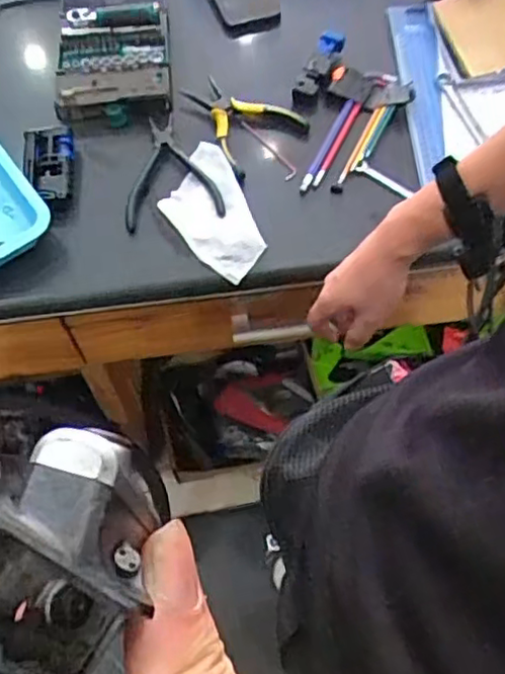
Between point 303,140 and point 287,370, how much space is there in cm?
66.1

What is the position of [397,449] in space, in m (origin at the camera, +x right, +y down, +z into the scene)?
(0.076, 0.059, 0.354)

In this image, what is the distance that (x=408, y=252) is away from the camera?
1.949ft

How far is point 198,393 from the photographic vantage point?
1.34m

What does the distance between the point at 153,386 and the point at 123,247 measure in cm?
60.1

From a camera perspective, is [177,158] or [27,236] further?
[177,158]

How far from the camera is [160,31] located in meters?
0.84

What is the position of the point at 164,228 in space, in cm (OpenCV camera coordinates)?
(-9.6, -11.8, 70.8)

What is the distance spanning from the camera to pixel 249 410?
48.43 inches

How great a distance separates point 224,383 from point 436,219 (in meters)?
0.82

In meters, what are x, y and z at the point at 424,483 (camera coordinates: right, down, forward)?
(0.081, 0.069, 0.319)

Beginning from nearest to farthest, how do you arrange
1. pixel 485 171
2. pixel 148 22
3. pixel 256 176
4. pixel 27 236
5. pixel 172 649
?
pixel 172 649 → pixel 485 171 → pixel 27 236 → pixel 256 176 → pixel 148 22

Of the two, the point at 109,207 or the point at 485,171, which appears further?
the point at 109,207

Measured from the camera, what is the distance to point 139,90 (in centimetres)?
77.8

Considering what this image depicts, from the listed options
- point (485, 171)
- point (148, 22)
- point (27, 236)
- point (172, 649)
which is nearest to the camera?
point (172, 649)

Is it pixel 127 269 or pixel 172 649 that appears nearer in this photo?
pixel 172 649

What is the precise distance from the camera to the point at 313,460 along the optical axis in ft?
1.55

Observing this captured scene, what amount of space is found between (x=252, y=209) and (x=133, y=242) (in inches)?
5.39

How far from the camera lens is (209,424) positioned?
121.3 centimetres

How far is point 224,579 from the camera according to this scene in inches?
50.10

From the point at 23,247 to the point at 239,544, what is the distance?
0.81 meters

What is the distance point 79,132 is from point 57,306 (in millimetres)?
215

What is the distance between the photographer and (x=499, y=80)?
82.1 centimetres
